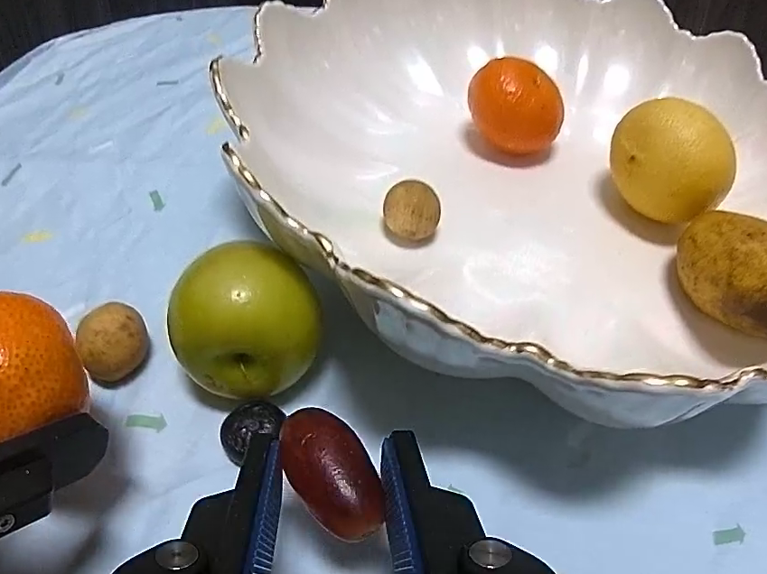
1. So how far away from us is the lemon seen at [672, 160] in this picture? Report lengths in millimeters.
181 mm
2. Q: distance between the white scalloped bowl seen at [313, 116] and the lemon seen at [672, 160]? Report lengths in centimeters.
15.2 cm
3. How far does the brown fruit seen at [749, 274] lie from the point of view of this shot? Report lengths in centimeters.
14.1 cm
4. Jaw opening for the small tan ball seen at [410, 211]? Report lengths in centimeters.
2.1 cm
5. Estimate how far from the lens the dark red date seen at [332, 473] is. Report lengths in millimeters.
114 mm
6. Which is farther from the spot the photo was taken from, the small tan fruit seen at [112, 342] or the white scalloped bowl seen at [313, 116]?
the white scalloped bowl
